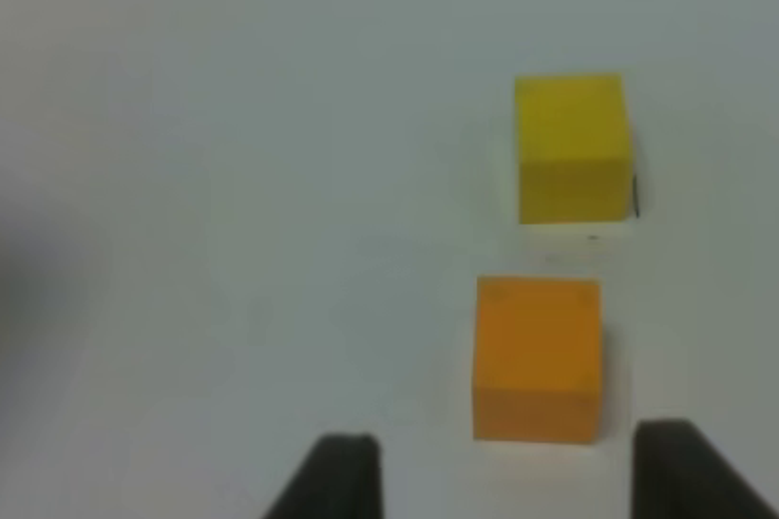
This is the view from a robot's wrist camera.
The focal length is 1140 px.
What width must the gripper clear to close on the orange cube @ (x=540, y=354)? No need to be exact. Not visible? Then just say 'skip'.

4 centimeters.

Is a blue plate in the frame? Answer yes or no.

No.

